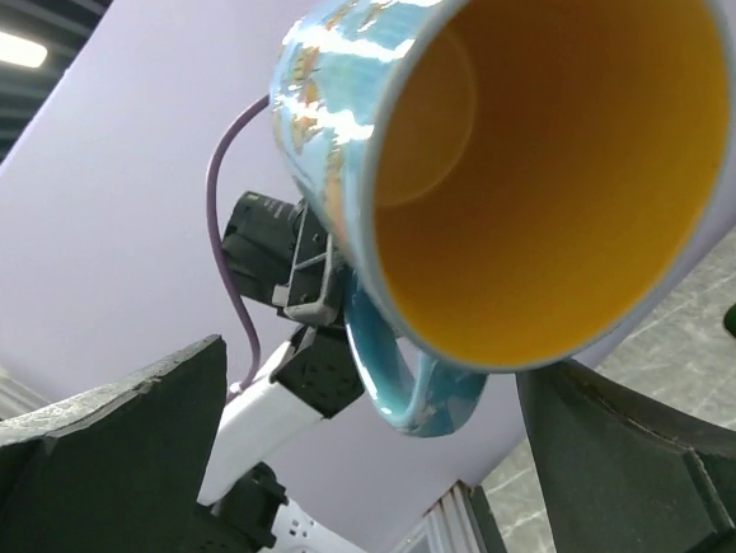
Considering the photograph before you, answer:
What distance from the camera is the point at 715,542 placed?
0.188ft

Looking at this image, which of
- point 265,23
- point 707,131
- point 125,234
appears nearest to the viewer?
point 707,131

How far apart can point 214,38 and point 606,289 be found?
2.361 feet

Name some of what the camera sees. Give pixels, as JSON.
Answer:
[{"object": "handle", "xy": [411, 379]}]

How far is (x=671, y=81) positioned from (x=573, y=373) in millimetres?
64

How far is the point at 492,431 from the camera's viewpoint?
0.842 m

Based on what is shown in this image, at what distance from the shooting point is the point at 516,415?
2.739ft

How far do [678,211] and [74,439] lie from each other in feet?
0.394

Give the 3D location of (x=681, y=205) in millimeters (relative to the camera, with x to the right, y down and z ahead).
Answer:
(66, -15, 102)

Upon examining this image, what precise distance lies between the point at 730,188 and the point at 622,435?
0.875 meters

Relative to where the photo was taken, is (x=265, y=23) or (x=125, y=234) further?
(x=125, y=234)

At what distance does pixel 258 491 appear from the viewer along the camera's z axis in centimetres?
50.6

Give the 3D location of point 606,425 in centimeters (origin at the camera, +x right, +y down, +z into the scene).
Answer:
(4.0, 2.5, 8.2)

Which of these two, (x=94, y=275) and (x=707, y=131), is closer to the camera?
(x=707, y=131)

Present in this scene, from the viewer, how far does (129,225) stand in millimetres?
754

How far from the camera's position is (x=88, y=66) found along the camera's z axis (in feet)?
2.302

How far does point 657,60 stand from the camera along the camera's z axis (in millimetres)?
102

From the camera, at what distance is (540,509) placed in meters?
0.687
